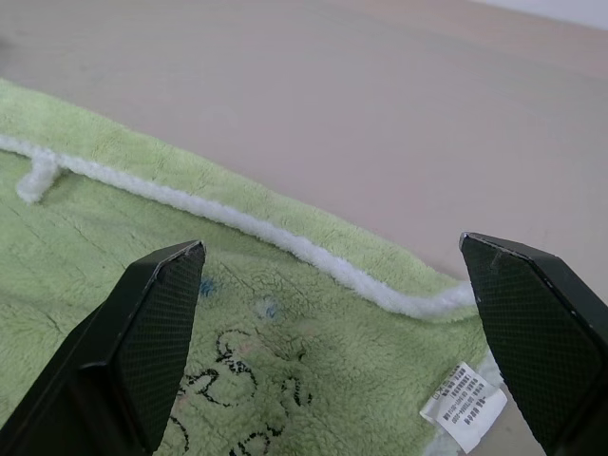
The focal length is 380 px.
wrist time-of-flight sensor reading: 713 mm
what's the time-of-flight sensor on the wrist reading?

it's reading 713 mm.

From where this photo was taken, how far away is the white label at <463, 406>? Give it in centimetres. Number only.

12.5

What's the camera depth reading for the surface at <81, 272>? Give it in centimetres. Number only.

16.2

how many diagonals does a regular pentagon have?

a regular pentagon has five diagonals.

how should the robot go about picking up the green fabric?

pinch a raised bit of it or an edge between the fingers and lift slowly so it doesn't slip.

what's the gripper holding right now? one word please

nothing

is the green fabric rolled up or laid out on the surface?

laid out, mostly flat

